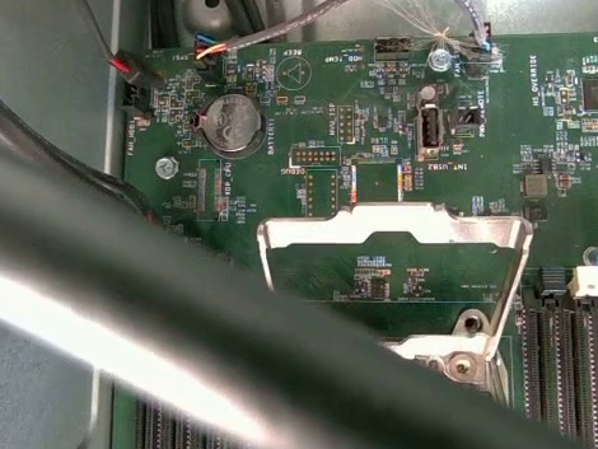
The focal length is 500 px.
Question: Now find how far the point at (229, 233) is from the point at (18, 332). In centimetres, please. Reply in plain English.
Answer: The distance is about 6.8 cm.

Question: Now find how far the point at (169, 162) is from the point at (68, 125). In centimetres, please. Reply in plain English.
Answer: The distance is about 3.6 cm.

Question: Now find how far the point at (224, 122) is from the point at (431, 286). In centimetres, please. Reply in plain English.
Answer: The distance is about 8.7 cm.

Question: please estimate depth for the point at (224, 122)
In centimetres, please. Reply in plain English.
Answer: 17.0 cm or so.

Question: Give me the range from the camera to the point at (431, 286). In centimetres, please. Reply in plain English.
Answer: 16.2 cm.

